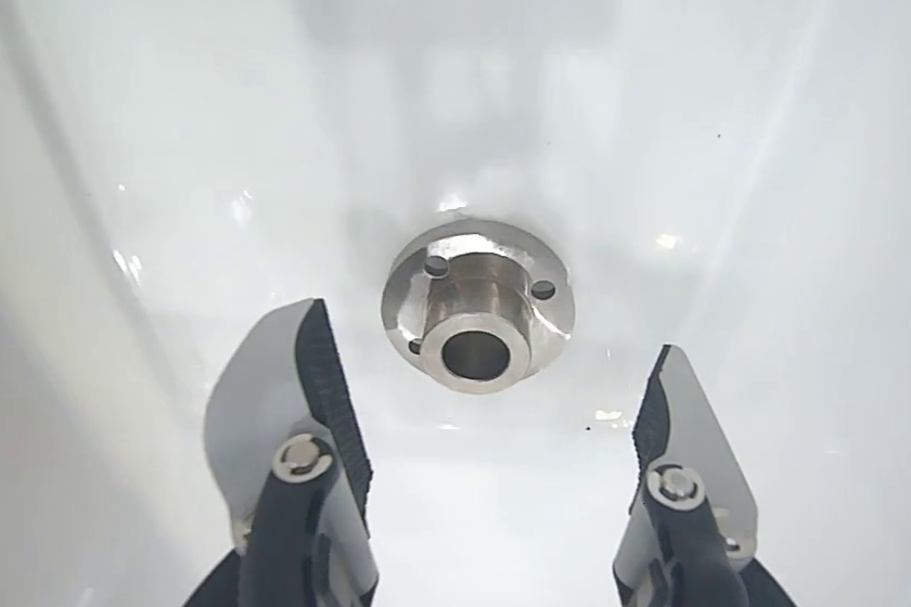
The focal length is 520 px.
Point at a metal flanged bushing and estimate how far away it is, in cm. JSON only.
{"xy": [476, 304], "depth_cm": 13.3}
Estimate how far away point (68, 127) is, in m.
0.123
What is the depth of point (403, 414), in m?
0.191
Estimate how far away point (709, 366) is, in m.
0.174
